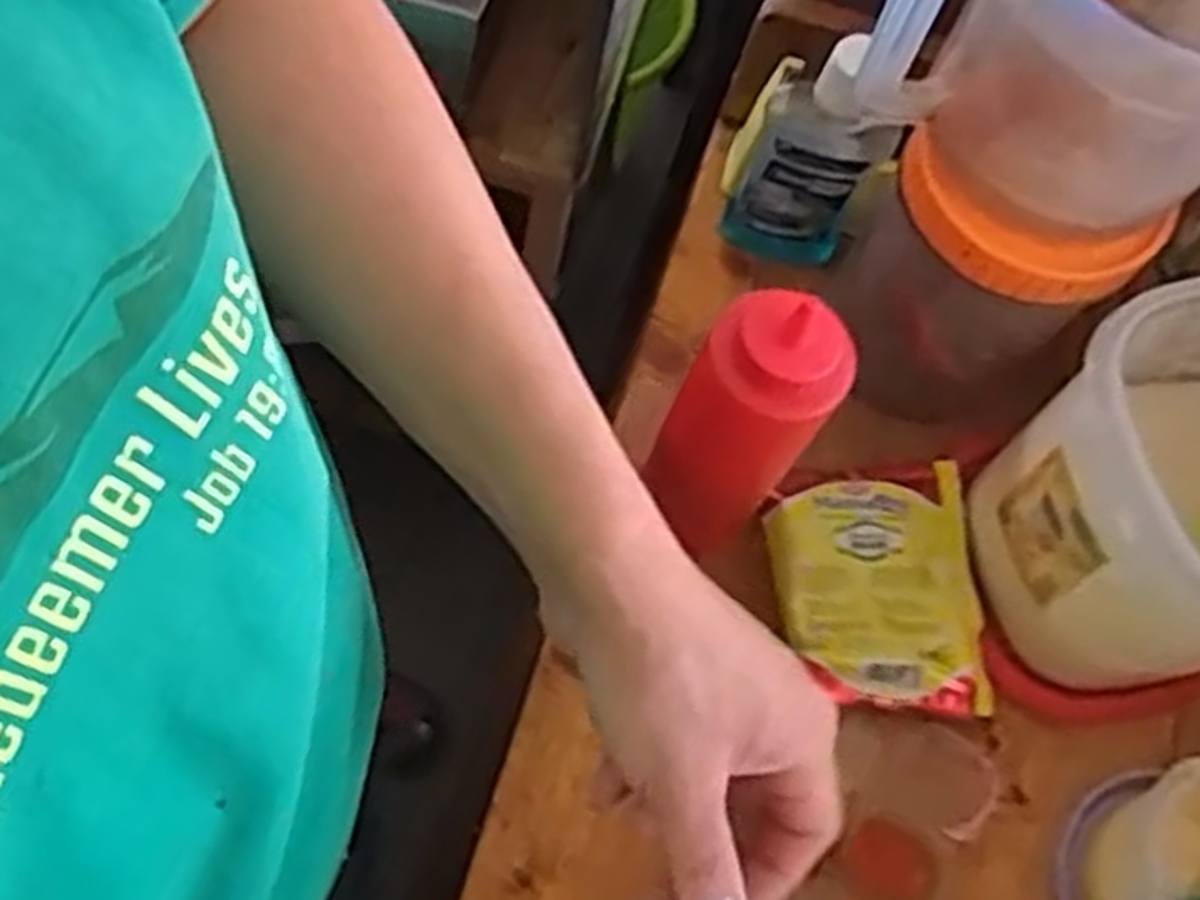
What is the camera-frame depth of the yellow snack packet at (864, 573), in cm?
67.5
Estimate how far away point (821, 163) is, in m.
0.68
